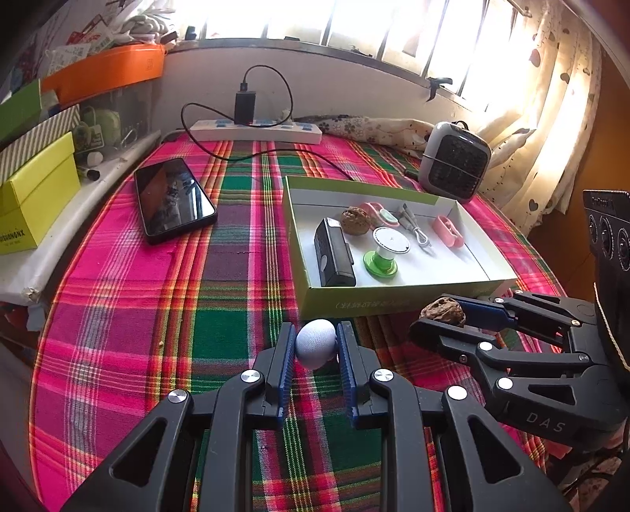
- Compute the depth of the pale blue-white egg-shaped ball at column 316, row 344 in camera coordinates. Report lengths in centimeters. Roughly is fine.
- 11 centimeters
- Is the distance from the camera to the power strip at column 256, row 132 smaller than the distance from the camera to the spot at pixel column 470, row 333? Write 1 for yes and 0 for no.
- 0
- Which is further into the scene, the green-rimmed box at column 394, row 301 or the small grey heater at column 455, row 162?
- the small grey heater
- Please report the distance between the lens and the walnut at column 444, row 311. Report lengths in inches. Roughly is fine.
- 5 inches
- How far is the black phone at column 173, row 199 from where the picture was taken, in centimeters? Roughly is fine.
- 22 centimeters
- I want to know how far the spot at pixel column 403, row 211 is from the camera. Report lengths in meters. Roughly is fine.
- 0.28 meters
